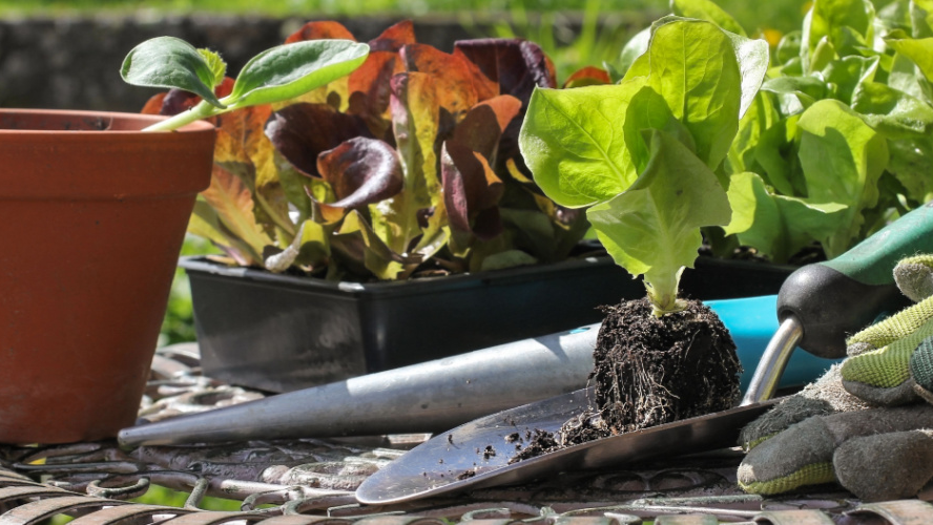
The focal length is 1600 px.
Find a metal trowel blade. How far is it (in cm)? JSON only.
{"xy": [497, 449], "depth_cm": 55.4}
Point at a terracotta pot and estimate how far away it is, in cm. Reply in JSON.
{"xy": [30, 258], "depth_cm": 61.2}
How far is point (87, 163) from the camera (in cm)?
60.1
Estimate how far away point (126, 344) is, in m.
0.643
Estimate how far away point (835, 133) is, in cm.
62.6
